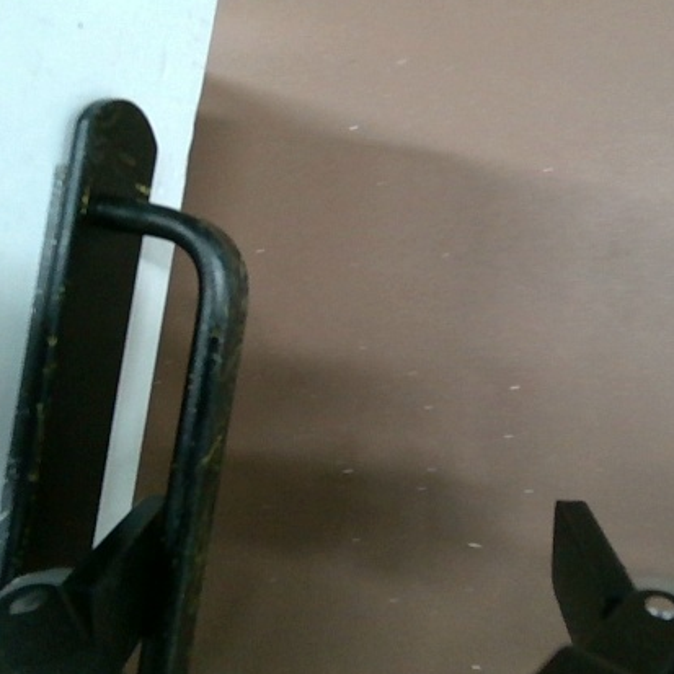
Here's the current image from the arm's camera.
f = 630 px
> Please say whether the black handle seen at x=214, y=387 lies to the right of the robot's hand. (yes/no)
no
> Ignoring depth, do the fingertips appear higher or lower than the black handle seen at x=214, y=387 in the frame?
lower
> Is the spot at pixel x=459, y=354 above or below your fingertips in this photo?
above
